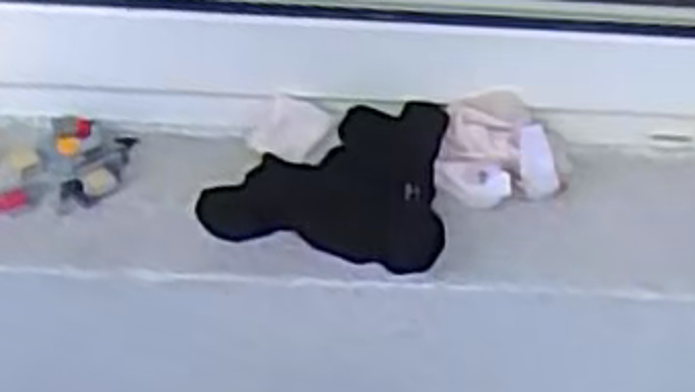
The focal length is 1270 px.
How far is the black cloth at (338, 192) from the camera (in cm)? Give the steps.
Endpoints: (195, 216), (441, 218)
Physical size: about 16.1 cm
Size in pixels = sqrt((441 - 195)^2 + (218 - 216)^2) = 246 px
Depth = focal length * physical size / size in pixels = 1270 * 16.1 / 246 = 83.1 cm
